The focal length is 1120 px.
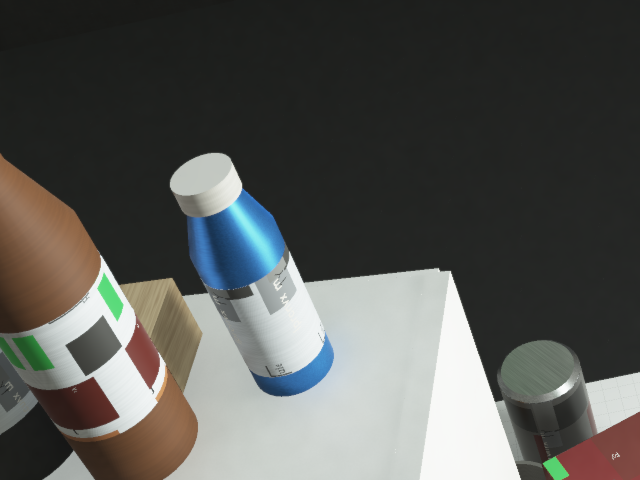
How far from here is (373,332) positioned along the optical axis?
582 mm

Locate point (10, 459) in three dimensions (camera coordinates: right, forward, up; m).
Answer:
(-0.156, 0.563, -0.111)

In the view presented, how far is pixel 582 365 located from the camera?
196.1cm

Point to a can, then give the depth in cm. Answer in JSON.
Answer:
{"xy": [546, 399], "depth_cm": 86.3}

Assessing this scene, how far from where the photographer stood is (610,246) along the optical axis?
2.160m

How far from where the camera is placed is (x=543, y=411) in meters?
0.870

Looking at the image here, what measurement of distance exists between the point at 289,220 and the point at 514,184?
20.38 inches

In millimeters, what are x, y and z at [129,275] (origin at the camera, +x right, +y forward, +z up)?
(-442, 2595, -82)

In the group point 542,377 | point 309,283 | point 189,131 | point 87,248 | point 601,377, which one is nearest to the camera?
point 87,248

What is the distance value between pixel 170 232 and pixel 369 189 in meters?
0.496

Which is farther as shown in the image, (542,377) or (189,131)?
(189,131)

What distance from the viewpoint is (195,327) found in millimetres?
617

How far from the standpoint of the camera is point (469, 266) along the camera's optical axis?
224.6 cm

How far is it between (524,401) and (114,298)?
0.452m

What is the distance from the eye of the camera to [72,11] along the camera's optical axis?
3.653 m

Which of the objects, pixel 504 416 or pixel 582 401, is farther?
pixel 504 416

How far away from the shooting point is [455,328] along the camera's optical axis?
0.594 m

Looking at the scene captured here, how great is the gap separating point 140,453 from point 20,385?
0.231 ft
